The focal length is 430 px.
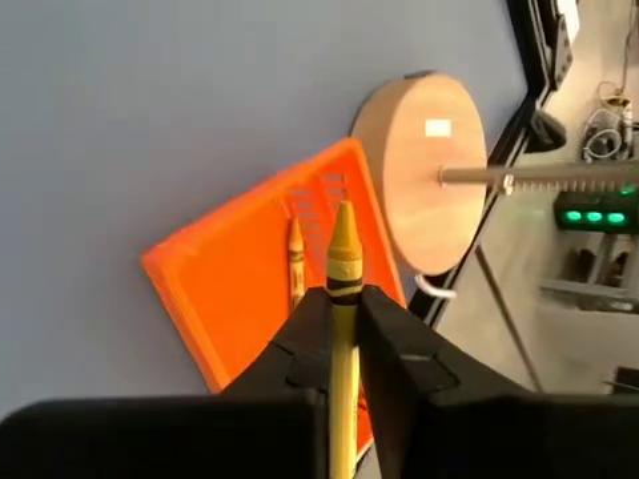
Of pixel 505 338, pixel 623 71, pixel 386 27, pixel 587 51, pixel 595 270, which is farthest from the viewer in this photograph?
pixel 623 71

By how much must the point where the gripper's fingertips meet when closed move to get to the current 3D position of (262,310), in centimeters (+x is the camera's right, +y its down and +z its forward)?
(-3.7, 2.2, 13.5)

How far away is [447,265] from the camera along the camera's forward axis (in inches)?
12.87

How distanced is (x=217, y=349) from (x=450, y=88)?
23.7cm

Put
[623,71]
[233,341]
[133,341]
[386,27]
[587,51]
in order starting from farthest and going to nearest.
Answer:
[623,71], [587,51], [386,27], [233,341], [133,341]

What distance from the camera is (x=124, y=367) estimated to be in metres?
0.19

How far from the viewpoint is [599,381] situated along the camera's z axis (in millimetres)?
3510

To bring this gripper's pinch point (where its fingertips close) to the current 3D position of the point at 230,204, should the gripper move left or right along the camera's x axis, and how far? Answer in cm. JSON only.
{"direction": "left", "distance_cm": 4.9}

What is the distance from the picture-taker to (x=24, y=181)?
0.16 m

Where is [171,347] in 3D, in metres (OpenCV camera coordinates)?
(-0.073, 0.053, 0.208)

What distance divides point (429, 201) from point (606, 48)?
397.3 centimetres

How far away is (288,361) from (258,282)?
0.18 m

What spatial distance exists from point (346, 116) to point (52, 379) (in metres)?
0.22

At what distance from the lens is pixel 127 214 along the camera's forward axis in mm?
189

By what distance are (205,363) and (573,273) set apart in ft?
10.85

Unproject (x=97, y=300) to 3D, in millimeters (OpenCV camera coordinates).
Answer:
(-97, 26, 182)

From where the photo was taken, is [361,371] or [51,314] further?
[51,314]

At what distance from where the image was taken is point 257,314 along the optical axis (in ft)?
0.79

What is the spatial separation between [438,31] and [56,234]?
330 mm

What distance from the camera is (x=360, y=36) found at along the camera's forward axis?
0.956 ft

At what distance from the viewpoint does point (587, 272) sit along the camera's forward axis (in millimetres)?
2902

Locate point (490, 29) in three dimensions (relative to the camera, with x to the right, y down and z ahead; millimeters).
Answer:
(167, -206, 428)

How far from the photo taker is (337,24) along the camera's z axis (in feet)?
0.90

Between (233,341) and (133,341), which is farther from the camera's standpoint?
(233,341)

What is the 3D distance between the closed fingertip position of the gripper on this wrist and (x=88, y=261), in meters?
0.12

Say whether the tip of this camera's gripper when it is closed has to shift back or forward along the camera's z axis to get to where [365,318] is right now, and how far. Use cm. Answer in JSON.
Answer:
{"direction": "back", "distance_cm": 2.0}

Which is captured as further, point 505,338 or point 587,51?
point 587,51
